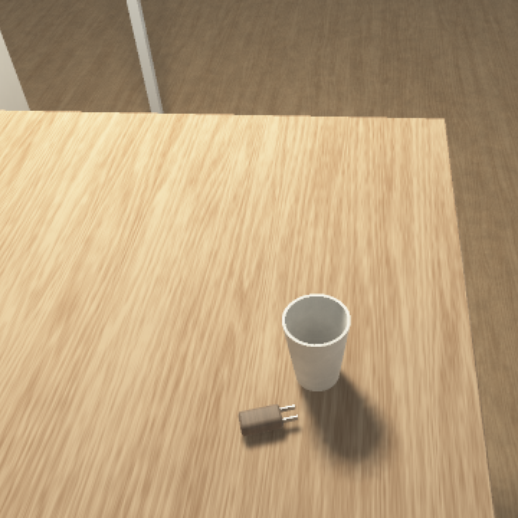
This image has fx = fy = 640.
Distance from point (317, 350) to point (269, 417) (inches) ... 3 inches
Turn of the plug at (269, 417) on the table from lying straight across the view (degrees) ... 10°
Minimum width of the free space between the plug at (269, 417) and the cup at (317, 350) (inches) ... 1 inch
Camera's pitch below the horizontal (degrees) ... 44°
